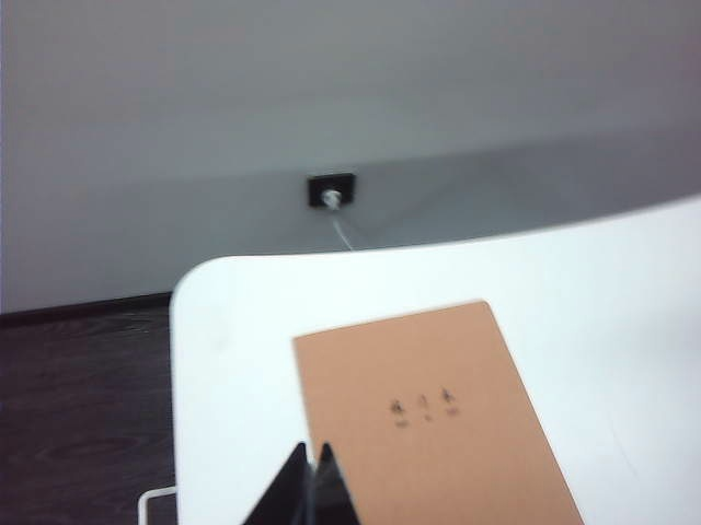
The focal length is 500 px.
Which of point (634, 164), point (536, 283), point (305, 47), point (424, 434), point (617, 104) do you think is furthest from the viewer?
point (634, 164)

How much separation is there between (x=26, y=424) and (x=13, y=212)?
0.46 metres

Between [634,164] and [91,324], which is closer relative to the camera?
[634,164]

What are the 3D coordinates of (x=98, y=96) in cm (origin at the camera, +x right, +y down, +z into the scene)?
(-35.0, -22.4, 66.9)

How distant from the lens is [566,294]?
0.47m

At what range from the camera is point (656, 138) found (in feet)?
3.20

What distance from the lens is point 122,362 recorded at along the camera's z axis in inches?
43.00

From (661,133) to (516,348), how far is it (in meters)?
0.76

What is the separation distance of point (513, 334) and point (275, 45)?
0.48 m

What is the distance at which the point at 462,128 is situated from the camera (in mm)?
852

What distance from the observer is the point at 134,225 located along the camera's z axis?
35.95 inches

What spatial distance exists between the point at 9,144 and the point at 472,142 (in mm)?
722

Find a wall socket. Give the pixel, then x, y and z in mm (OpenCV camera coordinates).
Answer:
(330, 193), at (-55, -132, 924)

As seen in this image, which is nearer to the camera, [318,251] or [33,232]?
[33,232]

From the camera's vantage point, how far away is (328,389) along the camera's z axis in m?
0.41

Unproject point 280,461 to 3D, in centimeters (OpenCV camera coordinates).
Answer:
(-5.9, 14.9, 37.5)

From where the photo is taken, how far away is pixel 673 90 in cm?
86.6

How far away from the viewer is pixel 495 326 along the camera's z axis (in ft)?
1.47
